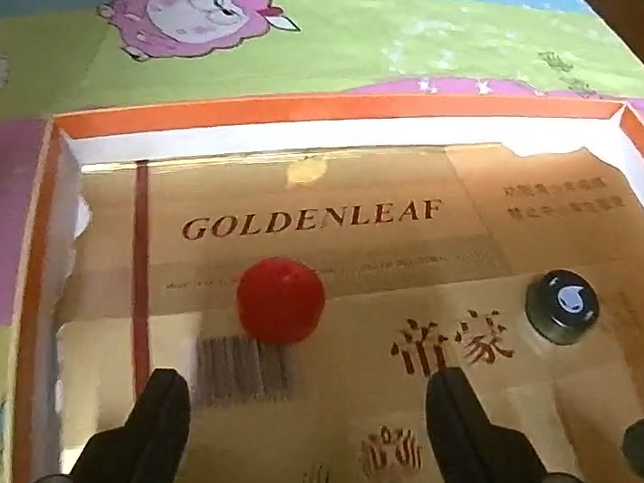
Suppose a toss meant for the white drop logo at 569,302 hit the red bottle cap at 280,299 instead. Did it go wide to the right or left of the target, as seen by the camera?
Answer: Left
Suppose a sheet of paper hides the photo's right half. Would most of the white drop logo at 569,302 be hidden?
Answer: Yes
